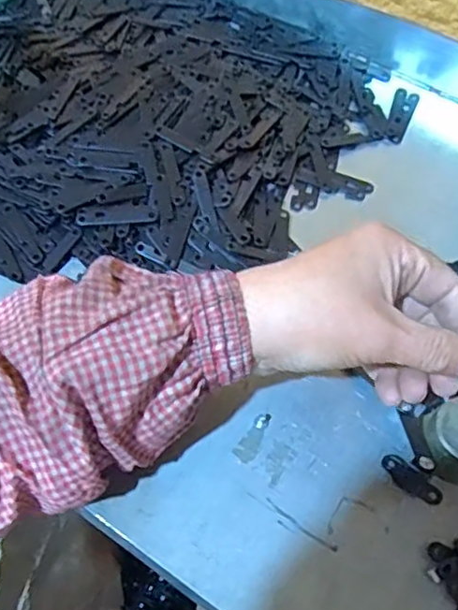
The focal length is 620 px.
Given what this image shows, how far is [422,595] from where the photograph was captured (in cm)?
29.8

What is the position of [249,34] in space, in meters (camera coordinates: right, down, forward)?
(0.013, -0.210, 0.521)

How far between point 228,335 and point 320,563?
0.423ft

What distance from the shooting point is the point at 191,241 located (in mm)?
396

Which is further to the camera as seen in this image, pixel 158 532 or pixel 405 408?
pixel 405 408

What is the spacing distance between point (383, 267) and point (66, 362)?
0.148 metres

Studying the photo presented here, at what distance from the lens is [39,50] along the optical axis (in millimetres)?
499

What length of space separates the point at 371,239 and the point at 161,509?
169 mm

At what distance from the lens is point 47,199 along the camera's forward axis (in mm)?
406

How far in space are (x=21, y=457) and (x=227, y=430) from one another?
12.0cm

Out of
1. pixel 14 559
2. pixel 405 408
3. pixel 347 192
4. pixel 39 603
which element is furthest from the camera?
pixel 39 603

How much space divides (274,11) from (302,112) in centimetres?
11.5

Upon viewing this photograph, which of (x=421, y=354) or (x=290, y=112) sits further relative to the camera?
(x=290, y=112)

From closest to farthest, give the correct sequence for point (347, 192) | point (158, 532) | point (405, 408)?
point (158, 532)
point (405, 408)
point (347, 192)

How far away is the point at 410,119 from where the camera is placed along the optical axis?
488 millimetres

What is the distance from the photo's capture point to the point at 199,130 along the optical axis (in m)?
0.438

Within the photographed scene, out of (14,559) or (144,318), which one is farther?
(14,559)

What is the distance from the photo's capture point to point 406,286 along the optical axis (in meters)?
0.305

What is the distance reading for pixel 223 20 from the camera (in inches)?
20.85

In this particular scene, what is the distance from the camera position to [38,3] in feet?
1.767

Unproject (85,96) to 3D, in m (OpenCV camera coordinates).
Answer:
(-0.104, -0.146, 0.453)

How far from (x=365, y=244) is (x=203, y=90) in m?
0.224

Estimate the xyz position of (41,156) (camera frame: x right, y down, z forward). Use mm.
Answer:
(-129, -100, 424)
